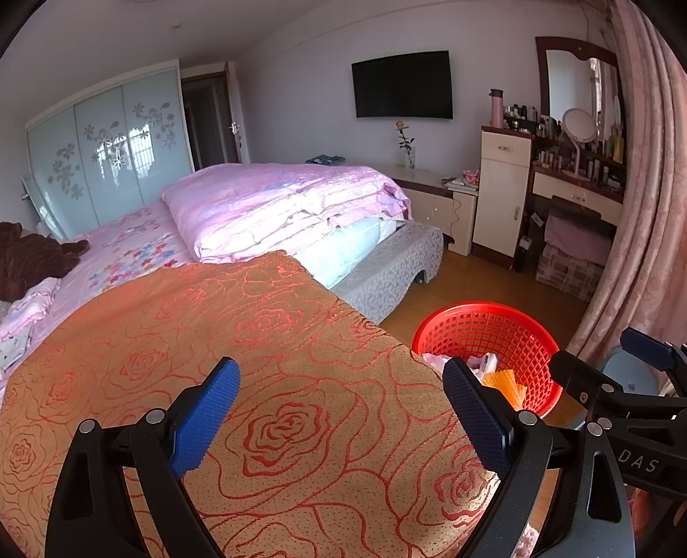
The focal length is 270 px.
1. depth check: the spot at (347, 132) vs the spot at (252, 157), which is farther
spot at (252, 157)
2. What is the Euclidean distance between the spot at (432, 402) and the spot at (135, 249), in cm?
126.7
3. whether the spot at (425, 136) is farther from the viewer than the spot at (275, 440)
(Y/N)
Y
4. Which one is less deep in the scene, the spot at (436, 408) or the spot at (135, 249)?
spot at (436, 408)
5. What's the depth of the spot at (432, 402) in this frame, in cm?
20.1
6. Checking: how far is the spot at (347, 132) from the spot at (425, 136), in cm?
87.1
